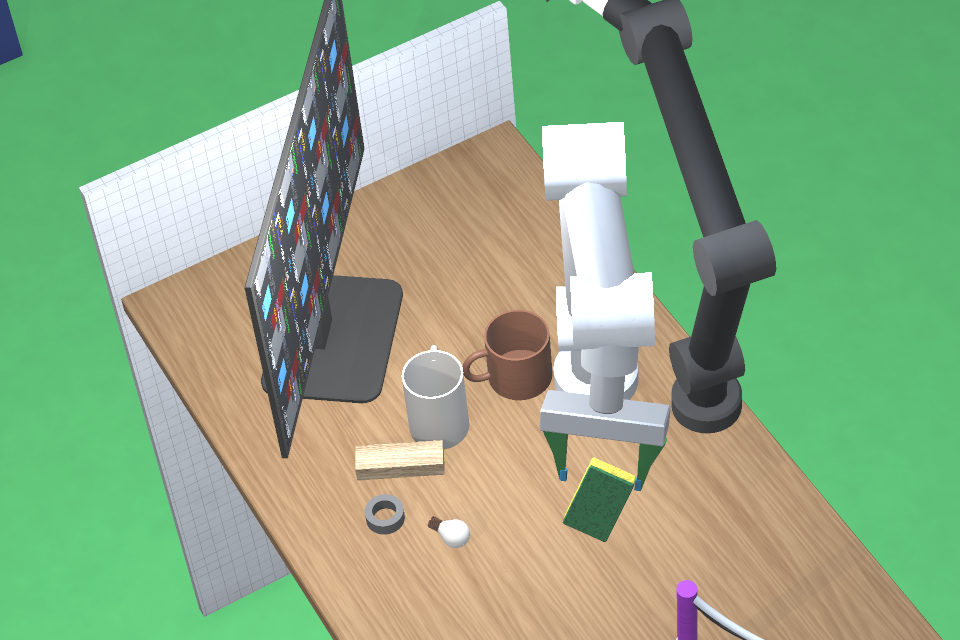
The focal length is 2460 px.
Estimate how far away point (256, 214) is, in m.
3.561
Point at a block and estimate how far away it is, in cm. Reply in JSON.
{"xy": [399, 460], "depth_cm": 328.3}
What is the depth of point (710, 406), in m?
3.290
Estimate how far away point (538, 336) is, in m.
3.377
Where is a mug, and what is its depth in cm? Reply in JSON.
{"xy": [435, 397], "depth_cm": 323.4}
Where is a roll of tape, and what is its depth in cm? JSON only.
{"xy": [384, 504], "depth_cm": 325.8}
